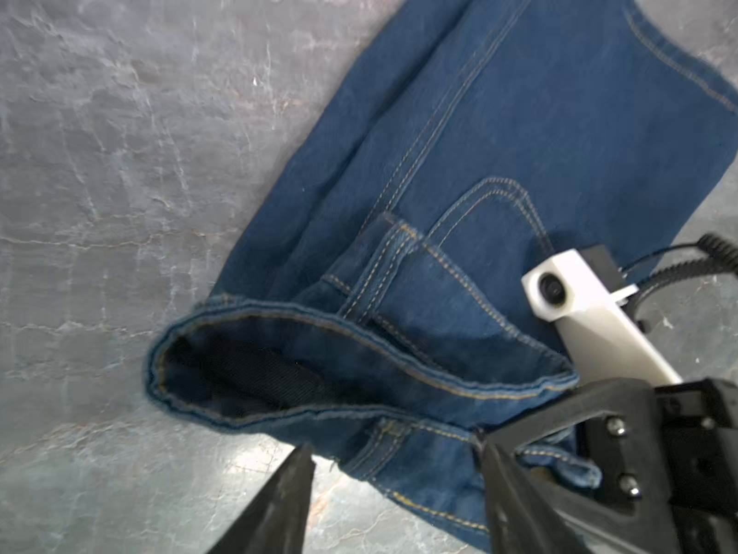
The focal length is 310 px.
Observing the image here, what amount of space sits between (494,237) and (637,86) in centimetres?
17.6

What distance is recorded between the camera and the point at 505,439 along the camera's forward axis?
0.117 metres

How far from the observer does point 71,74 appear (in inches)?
5.47

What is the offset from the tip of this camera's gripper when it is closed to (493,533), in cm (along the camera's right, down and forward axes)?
(2.5, 1.4, -1.5)

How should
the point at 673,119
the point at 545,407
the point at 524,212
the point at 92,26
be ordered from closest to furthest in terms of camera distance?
the point at 545,407 < the point at 92,26 < the point at 524,212 < the point at 673,119

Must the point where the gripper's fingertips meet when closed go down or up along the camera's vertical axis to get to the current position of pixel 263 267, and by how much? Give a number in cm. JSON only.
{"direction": "up", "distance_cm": 5.5}

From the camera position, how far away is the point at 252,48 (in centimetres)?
15.8

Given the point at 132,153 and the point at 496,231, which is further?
the point at 496,231

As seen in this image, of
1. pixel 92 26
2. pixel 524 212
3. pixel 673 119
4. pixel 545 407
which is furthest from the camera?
pixel 673 119

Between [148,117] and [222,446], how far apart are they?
14.3cm

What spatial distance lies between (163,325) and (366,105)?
0.455 feet

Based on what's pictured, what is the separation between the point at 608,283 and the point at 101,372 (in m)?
0.250

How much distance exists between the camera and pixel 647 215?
222 mm

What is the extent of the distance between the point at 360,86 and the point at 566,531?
0.182m

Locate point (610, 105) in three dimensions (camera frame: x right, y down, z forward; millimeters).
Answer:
(173, -115, 207)

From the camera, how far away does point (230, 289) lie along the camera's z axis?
0.151 meters

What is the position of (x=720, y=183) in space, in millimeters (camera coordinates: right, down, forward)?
(339, -84, 268)

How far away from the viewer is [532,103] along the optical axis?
0.613 ft

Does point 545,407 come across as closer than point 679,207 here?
Yes

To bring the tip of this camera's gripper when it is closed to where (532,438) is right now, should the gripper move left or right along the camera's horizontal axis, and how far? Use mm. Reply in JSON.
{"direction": "right", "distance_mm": 56}

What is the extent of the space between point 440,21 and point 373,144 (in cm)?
8.2

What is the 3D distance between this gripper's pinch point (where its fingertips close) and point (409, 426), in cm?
2.2

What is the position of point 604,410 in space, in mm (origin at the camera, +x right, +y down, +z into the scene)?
(102, 54, 125)

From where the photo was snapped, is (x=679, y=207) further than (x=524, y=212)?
Yes

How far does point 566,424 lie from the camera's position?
0.120 m

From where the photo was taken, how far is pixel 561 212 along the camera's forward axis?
192mm

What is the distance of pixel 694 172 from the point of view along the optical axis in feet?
0.791
